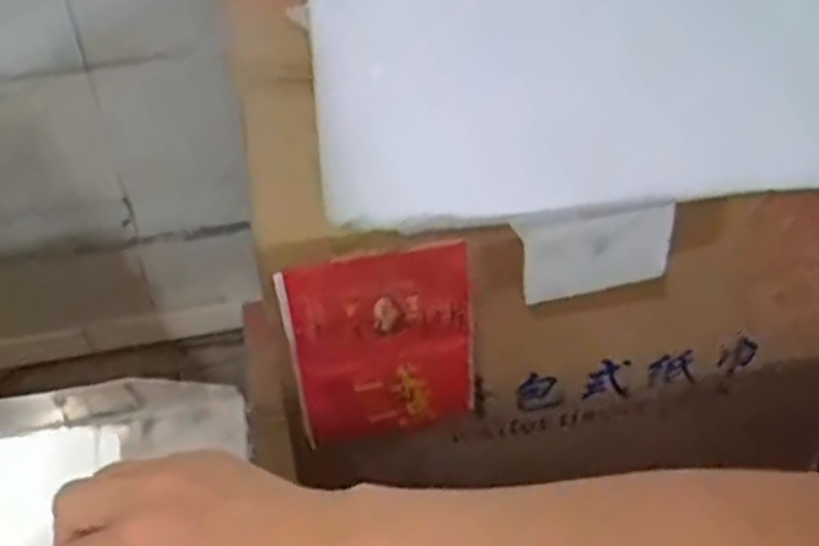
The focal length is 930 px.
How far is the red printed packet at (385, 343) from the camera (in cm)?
64.1
